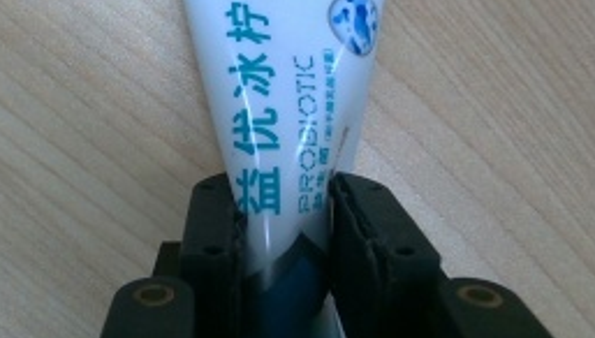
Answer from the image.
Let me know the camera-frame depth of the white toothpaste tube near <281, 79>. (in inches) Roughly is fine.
The camera is 3 inches from the white toothpaste tube near <281, 79>.
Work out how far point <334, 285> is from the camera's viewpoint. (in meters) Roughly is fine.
The depth is 0.09 meters.
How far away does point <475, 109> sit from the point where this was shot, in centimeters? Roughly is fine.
I'd say 12 centimeters.
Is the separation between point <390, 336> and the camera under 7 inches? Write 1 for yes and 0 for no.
1
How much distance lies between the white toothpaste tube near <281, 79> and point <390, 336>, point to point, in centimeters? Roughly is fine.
Just about 4 centimeters.
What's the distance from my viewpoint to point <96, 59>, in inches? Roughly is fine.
Around 4 inches.
